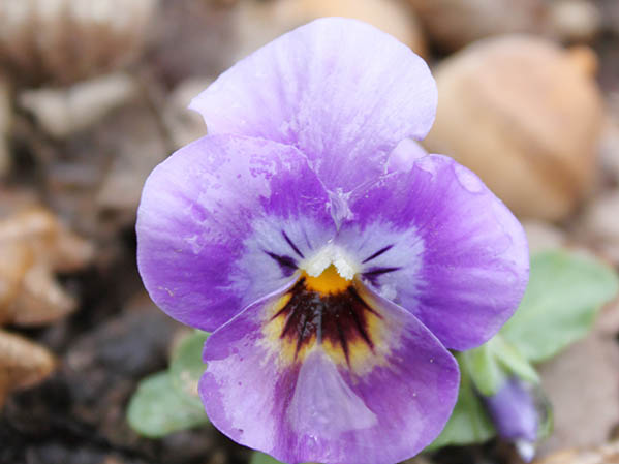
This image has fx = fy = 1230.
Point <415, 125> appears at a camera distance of 4.0 in.
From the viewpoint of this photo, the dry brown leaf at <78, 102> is 6.1 in away.
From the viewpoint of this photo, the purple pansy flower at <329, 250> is 4.0 in away.
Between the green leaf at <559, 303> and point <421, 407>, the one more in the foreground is point <421, 407>.
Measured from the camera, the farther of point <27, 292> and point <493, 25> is point <493, 25>.
